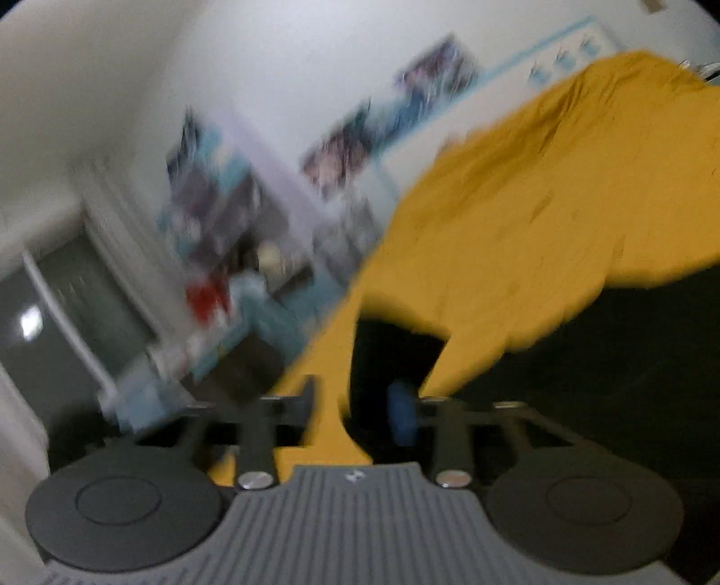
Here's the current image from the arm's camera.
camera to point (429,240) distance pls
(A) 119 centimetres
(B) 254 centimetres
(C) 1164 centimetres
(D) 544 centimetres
A
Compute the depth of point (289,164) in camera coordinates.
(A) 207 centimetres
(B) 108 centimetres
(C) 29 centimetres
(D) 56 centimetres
A
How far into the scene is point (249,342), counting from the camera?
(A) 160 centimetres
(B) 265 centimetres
B
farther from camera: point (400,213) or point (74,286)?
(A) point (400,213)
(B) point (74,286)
B
